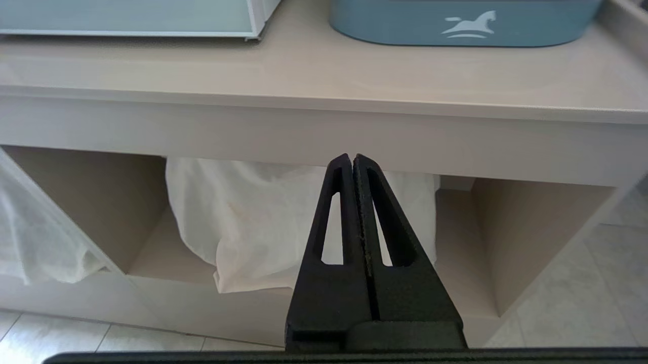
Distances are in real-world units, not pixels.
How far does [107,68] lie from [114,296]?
72.4 cm

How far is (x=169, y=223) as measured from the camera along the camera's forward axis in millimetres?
856

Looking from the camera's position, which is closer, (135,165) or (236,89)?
(236,89)

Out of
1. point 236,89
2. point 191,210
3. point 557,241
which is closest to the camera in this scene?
point 236,89

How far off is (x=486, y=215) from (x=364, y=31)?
22.54 inches

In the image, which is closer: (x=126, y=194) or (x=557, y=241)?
(x=557, y=241)

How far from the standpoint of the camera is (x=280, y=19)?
0.474 meters

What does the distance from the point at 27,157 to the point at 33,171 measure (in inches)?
0.97

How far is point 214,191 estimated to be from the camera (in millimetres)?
639

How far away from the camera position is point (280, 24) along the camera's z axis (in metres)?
0.463

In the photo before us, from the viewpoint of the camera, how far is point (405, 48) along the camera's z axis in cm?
40.4

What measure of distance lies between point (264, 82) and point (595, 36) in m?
0.421

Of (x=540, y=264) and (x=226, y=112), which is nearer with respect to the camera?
(x=226, y=112)

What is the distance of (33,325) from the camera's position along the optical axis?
110.2 cm

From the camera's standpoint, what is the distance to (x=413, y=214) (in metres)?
0.619

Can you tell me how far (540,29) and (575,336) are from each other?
107.9 centimetres

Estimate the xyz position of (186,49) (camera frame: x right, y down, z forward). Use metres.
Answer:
(-0.175, -0.171, 0.420)

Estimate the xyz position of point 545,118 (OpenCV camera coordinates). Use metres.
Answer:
(0.221, -0.064, 0.321)

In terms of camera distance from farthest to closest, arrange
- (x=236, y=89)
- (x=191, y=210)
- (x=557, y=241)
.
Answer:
(x=191, y=210)
(x=557, y=241)
(x=236, y=89)

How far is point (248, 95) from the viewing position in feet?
1.129

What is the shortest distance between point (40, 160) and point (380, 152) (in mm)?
561

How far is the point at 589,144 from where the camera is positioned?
1.128 ft

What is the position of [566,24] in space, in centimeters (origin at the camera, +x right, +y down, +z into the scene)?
(28.7, -18.6, 38.0)
